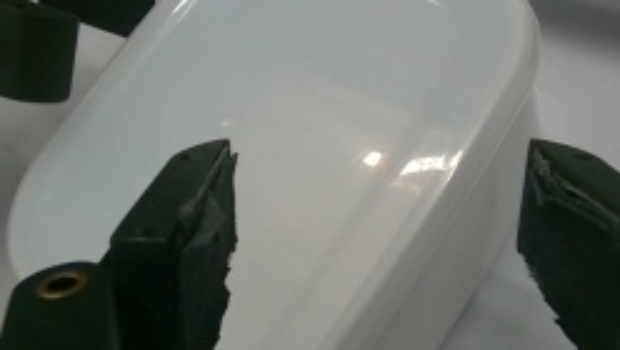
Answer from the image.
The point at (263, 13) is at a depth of 5.6 inches.
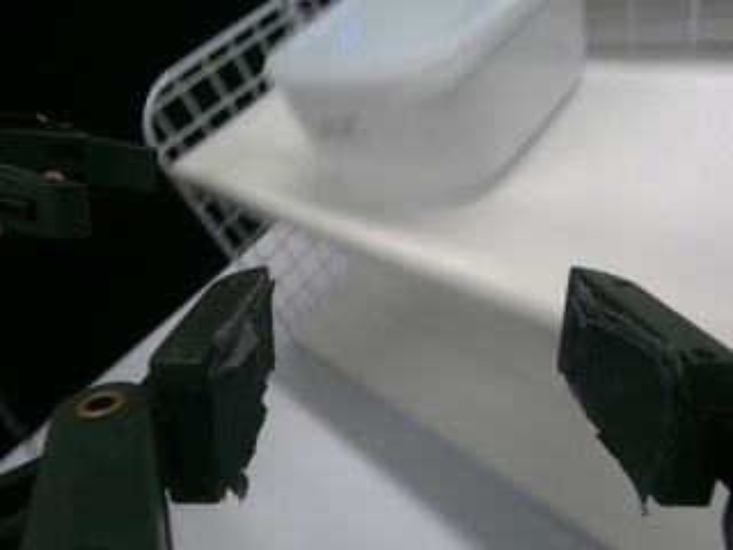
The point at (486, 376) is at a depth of 14.2 inches.
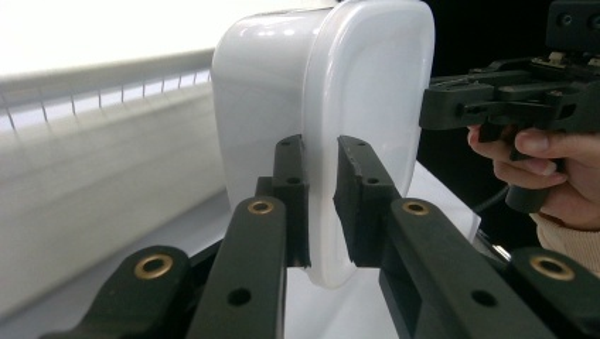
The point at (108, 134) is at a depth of 12.6 inches.
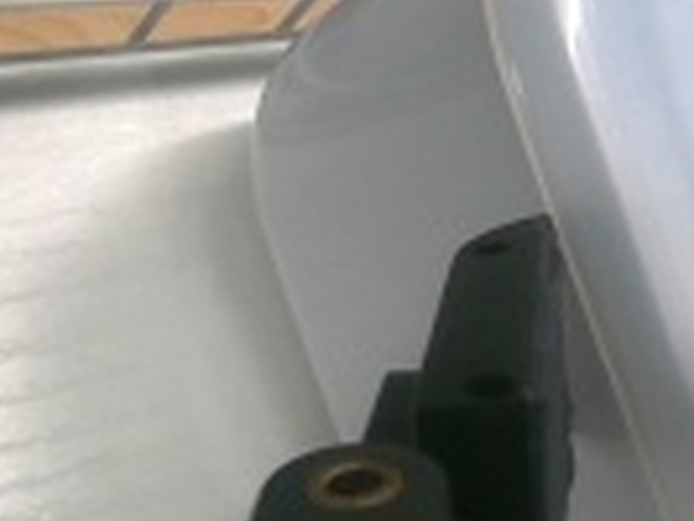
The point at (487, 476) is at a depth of 3.0 inches.
